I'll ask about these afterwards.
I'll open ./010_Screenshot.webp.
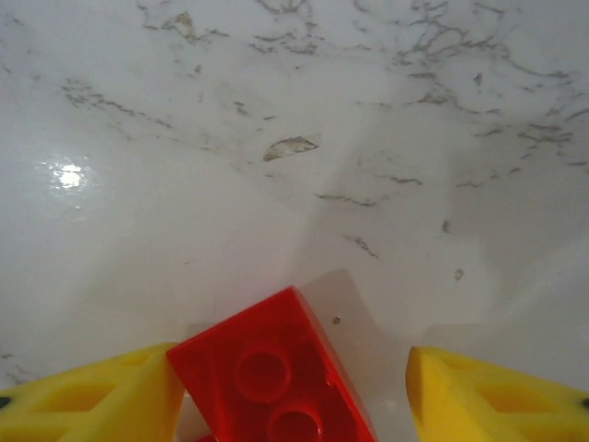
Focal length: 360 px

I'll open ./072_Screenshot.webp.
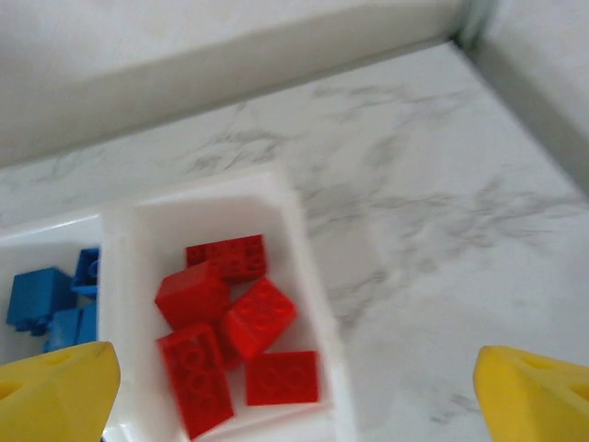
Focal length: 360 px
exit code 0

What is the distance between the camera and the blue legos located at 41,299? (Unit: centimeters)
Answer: 26.5
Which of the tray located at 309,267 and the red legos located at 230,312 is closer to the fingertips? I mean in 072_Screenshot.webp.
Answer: tray
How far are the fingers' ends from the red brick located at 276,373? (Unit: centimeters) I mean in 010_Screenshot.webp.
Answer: 1.0
